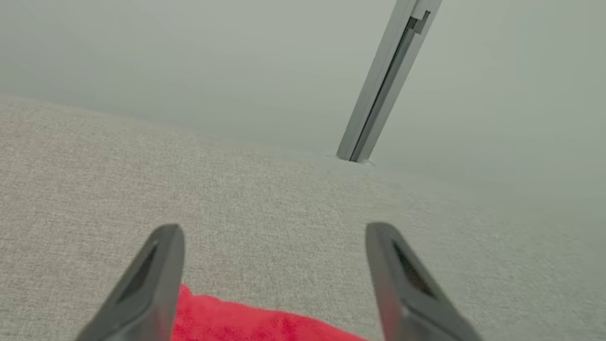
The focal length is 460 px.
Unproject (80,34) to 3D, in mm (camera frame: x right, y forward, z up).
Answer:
(-291, 594, 179)

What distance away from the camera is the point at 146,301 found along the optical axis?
81 millimetres

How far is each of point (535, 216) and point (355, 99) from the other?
31.8cm

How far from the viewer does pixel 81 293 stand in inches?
8.84

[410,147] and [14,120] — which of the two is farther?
[410,147]

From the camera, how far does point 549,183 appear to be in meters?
0.865

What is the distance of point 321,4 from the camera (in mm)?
631

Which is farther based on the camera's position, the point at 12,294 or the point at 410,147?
the point at 410,147

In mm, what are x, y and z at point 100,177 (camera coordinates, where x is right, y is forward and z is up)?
(-140, 314, -5)

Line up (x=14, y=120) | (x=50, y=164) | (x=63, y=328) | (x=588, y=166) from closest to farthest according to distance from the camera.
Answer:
1. (x=63, y=328)
2. (x=50, y=164)
3. (x=14, y=120)
4. (x=588, y=166)

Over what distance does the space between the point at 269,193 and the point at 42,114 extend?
207 millimetres

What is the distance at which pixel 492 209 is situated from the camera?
46.6 centimetres

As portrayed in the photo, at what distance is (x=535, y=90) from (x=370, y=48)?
0.296 meters

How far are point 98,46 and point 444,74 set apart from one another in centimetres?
50.8

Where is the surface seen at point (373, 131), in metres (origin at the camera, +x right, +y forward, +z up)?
(0.114, 0.759, 0.064)

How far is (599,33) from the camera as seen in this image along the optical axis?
2.371 feet

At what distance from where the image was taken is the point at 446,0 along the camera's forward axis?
0.671 meters

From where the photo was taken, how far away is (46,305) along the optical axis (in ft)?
0.697

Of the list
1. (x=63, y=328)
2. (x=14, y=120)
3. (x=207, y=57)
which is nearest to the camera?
(x=63, y=328)

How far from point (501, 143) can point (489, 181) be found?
7.6 centimetres

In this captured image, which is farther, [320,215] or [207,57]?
[207,57]

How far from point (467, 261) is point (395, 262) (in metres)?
0.292

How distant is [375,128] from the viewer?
0.758 meters
